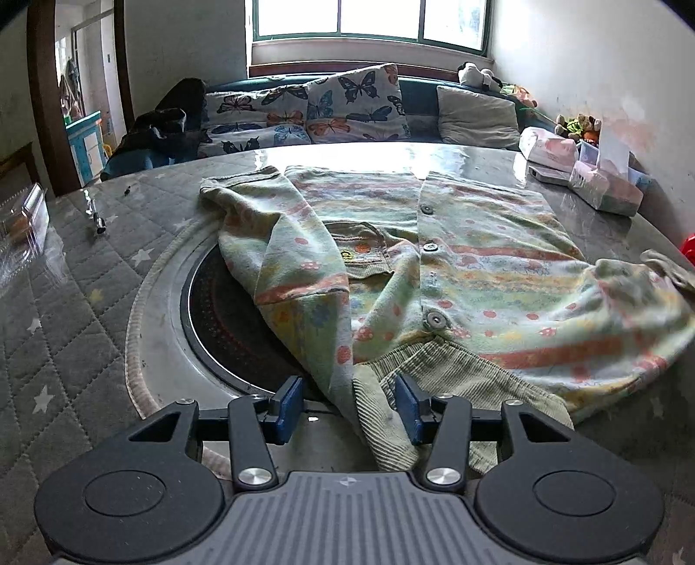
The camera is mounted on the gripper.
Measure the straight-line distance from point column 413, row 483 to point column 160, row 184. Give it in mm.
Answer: 486mm
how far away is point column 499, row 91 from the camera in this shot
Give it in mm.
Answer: 1754mm
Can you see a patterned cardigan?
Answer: yes
